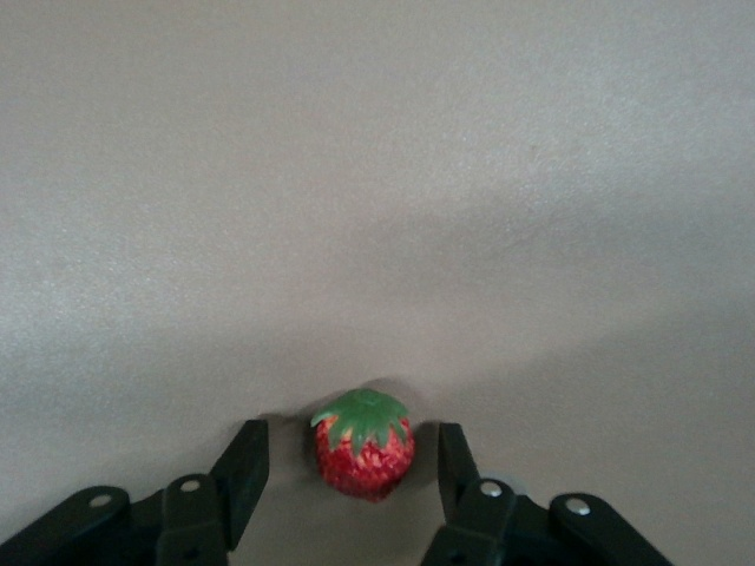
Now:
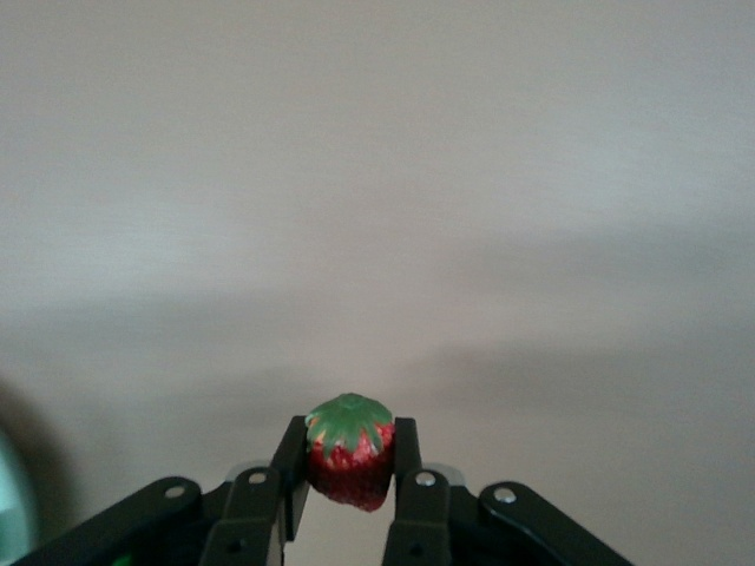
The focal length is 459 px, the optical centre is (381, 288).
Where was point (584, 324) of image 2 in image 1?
[219, 192]
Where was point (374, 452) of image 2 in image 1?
moved
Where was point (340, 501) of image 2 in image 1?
moved
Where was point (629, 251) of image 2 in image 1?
[268, 56]
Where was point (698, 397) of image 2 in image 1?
[434, 283]
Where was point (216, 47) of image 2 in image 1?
out of view
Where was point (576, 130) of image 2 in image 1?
out of view
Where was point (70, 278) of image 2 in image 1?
out of view
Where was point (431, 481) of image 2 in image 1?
on the gripper
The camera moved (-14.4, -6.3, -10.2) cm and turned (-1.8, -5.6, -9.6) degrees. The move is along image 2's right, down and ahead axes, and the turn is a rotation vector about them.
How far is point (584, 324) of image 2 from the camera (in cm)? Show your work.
In image 1: (219, 192)
Lens distortion: small
With the camera's turn undone = (219, 192) rotated by (1.8, 5.6, 9.6) degrees = (286, 158)
Parallax in x = 286 - 584 = -298 px
Pixels from centre = 286 - 381 = -95 px
Depth = (focal length × move right - pixels from centre × move ahead) / parallax = (459 × (-14.4) - (-95) × (-10.2)) / (-298) = (-6609.6 - 969) / (-298) = -7578.6 / (-298) = 25.4 cm
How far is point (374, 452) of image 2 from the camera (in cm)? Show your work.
In image 1: it moved, so can't triangulate
Depth by eye ≈ 13.7 cm
